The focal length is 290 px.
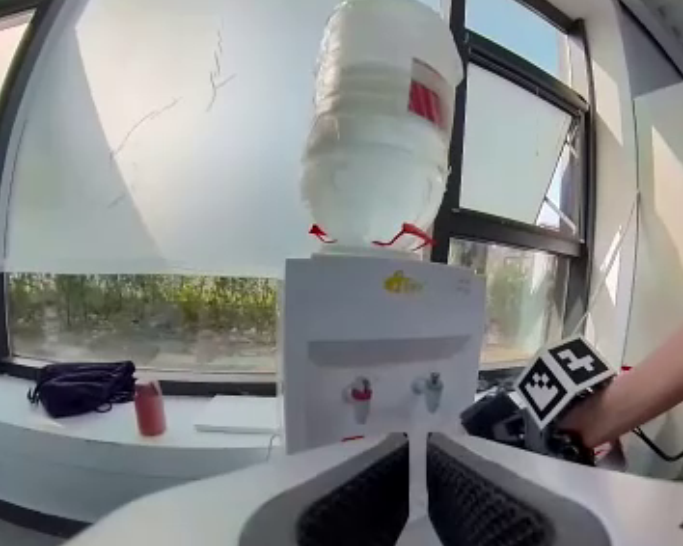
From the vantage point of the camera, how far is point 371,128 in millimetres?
405

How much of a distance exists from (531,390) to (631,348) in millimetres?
1274

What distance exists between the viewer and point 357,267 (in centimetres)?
35.7

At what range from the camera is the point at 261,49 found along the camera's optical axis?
96.4 cm

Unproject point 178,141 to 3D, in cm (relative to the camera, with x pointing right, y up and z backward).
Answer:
(-56.9, 44.3, -94.2)

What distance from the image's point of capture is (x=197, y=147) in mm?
953

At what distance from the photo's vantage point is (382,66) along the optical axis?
399 millimetres

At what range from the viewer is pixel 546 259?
128.2cm

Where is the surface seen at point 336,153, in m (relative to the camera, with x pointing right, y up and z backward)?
(-0.011, 0.175, -0.418)

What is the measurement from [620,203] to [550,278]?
0.541m

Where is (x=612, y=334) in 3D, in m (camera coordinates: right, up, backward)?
(1.278, -0.292, -0.994)

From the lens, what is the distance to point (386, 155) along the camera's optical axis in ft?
1.345

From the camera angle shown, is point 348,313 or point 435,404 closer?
point 348,313

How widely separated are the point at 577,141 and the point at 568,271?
29.39 inches

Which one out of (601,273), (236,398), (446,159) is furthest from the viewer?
(601,273)

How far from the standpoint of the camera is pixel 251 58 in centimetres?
96.1

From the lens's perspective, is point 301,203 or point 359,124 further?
point 301,203

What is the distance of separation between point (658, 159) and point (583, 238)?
21.77 inches

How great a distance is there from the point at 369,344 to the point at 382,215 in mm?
193

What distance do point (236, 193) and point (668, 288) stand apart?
1.751 meters

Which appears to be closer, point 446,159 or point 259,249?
point 446,159

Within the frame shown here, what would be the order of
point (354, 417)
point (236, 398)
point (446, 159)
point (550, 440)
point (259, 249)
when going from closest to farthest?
point (550, 440)
point (354, 417)
point (446, 159)
point (236, 398)
point (259, 249)

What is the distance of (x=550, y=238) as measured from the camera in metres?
1.155
